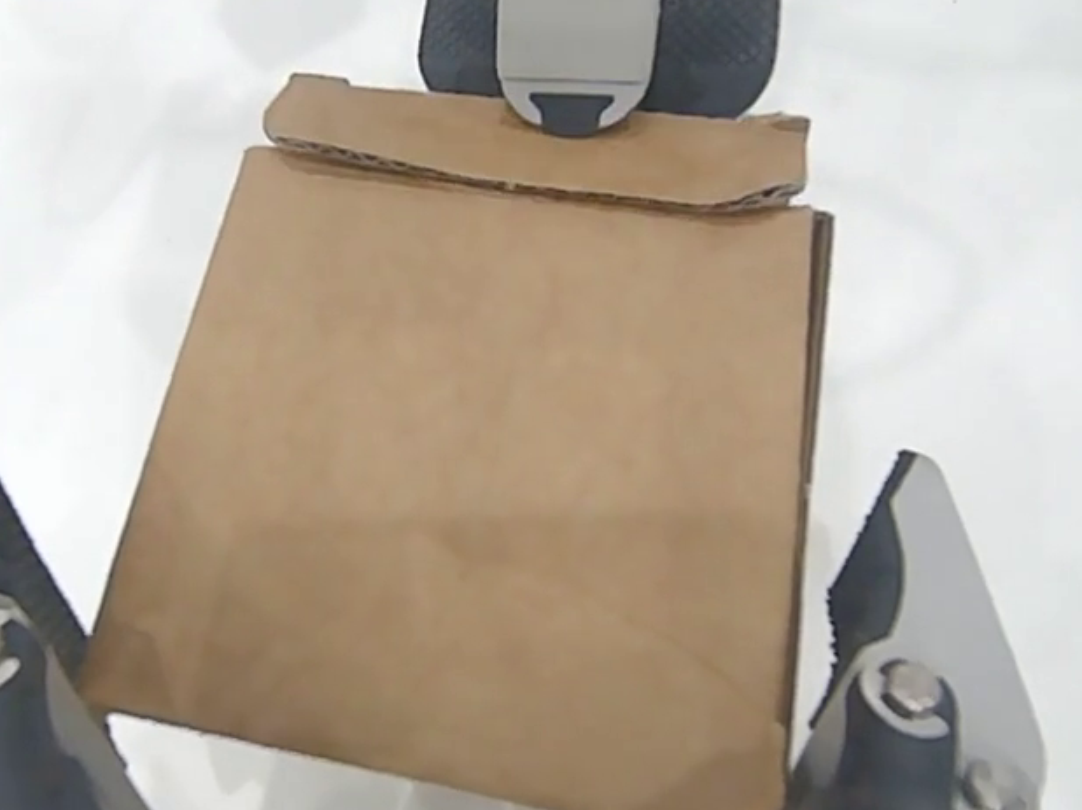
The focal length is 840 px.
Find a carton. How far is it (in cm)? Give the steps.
Position in the image: (477, 322)
Edges: (430, 781), (502, 107)
Size in pixels = √((502 − 430)² + (781 − 107)²) = 678 px
True size ≈ 8.8 cm
Depth = focal length × true size / size in pixels = 840 × 8.8 / 678 = 10.9 cm
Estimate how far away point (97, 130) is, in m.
0.231
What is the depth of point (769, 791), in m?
0.087
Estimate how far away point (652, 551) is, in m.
0.096
